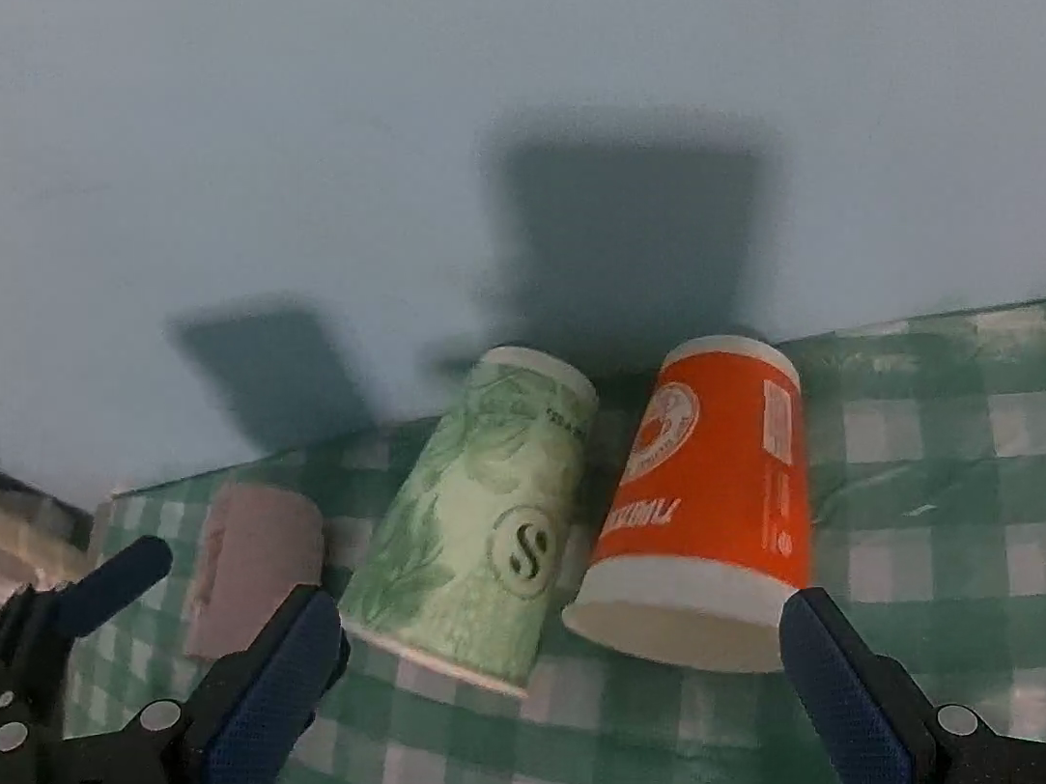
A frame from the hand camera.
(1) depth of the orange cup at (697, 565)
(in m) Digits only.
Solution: 0.15
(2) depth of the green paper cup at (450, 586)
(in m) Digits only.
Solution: 0.19
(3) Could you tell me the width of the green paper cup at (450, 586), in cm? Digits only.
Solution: 6
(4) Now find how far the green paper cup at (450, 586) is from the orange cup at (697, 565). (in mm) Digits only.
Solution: 84
